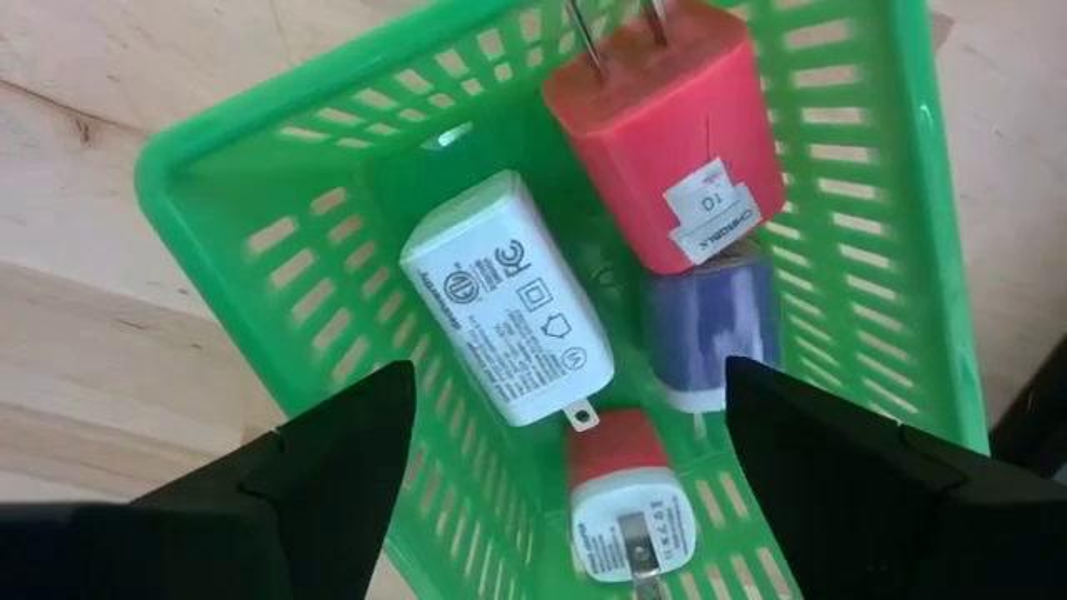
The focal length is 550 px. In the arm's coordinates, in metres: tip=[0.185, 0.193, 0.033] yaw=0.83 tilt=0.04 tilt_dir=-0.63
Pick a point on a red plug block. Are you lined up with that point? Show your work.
Red plug block: pixel (661, 117)
Spot straight below the gripper: (580, 378)
Gap right in the image ≈ 0.011 m
Gap up in the image ≈ 0.052 m
Image right, in the arm's axes = (cos(yaw), sin(yaw)) = (cos(0.83), sin(0.83)) = (0.675, 0.738)
Image up, in the arm's axes = (-sin(yaw), cos(yaw)) = (-0.738, 0.675)
Move = gap right × image right + gap up × image up = 0.011 × (0.675, 0.738) + 0.052 × (-0.738, 0.675) = (-0.031, 0.043) m
Goal = tip + move = (0.185, 0.193) + (-0.031, 0.043) = (0.154, 0.236) m
Length of the move = √((-0.031)² + 0.043²) = 0.053 m
Lined up (within 0.02 m)? 0.053 ≥ 0.02, so no
